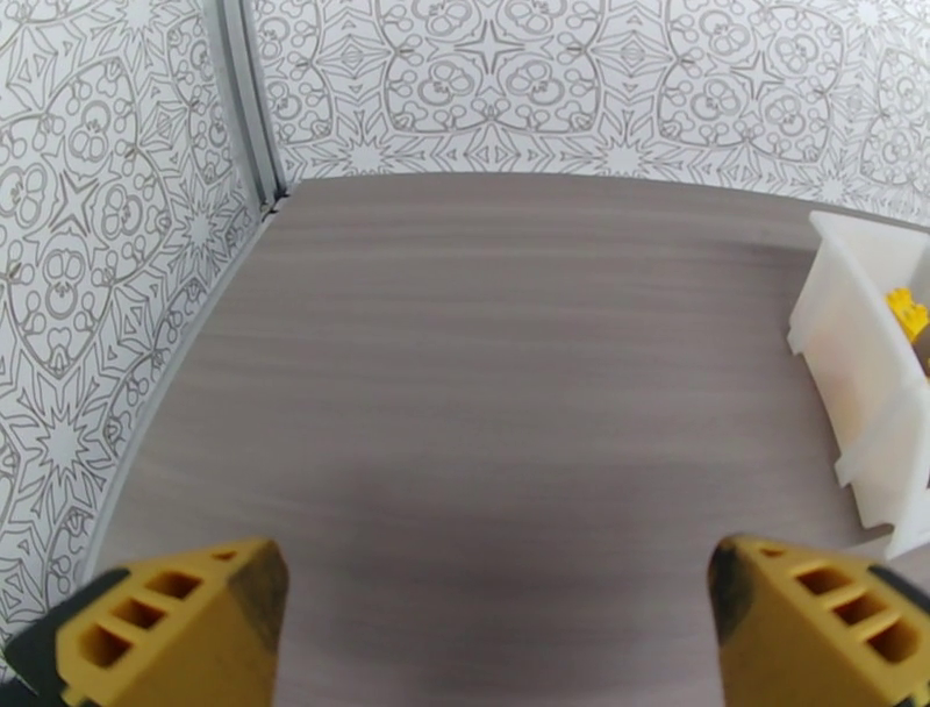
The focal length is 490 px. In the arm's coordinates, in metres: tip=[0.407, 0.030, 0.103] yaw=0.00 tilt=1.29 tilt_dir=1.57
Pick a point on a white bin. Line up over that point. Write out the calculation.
White bin: at (866, 371)
Where the gripper would land: (494, 650)
Gap right in the picture ≈ 0.178 m
Gap up in the picture ≈ 0.082 m
Picture right, in the arm's axes = (cos(yaw), sin(yaw)) = (cos(0.00), sin(0.00)) = (1.000, 0.000)
Picture up, in the arm's axes = (-sin(yaw), cos(yaw)) = (0.000, 1.000)
Move = gap right · picture right + gap up · picture up = 0.178 · (1.000, 0.000) + 0.082 · (0.000, 1.000) = (0.178, 0.082) m
Goal = tip + move = (0.407, 0.030) + (0.178, 0.082) = (0.585, 0.112) m
Distance to move = √(0.178² + 0.082²) = 0.196 m
Lined up before moving (within 0.02 m)? 0.196 ≥ 0.02, so no
